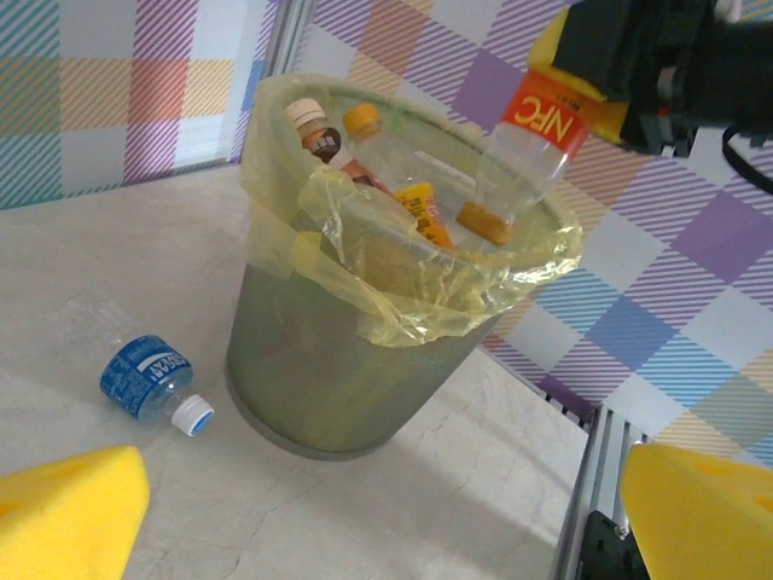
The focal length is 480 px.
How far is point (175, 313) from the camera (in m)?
0.528
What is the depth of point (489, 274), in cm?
29.1
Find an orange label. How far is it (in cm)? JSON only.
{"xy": [546, 108], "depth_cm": 29.9}
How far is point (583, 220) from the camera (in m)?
0.651
